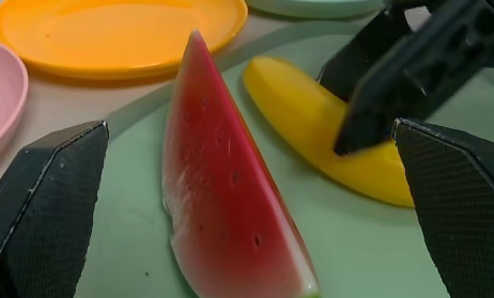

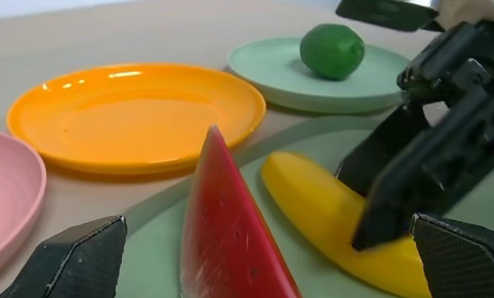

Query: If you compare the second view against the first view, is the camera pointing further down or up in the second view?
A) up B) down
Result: A
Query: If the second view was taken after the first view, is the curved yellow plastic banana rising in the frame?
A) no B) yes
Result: A
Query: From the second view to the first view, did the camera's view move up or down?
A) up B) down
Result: B
